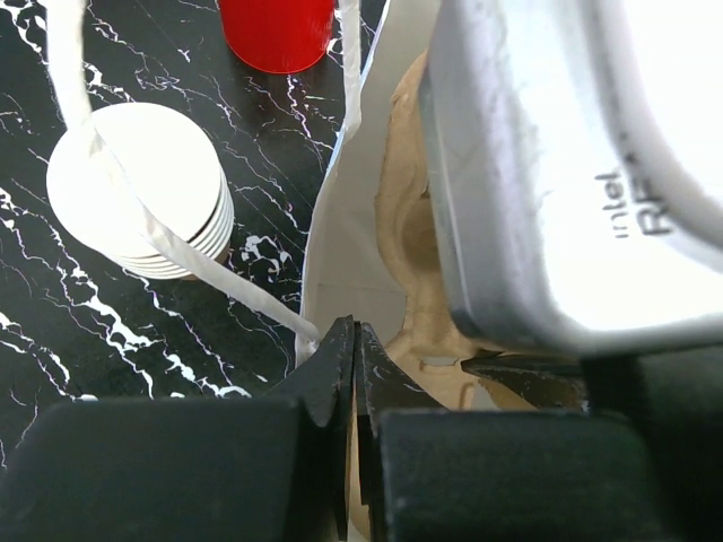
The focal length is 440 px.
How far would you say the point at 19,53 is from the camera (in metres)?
0.389

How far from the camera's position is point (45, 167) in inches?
14.81

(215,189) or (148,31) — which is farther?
(148,31)

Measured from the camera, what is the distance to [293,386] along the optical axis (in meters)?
0.088

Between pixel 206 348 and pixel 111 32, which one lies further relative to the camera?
pixel 111 32

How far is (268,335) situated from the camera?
0.384 meters

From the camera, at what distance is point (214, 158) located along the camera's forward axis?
24.7 cm

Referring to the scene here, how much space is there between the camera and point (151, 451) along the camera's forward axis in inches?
1.24

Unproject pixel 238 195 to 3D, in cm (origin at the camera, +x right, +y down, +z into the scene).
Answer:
(-11.3, -7.2, 40.0)

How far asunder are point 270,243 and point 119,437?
14.73 inches

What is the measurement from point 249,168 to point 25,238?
194mm

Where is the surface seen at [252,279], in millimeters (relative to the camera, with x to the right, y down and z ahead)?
(-98, 4, 389)

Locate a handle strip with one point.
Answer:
(216, 271)

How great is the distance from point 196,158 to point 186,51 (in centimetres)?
23.8

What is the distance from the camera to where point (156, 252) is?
23.4cm

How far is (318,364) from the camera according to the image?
10.3cm

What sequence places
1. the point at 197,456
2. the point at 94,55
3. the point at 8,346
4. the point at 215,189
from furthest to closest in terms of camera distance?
the point at 94,55, the point at 8,346, the point at 215,189, the point at 197,456

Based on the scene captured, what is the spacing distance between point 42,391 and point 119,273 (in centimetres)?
10.8
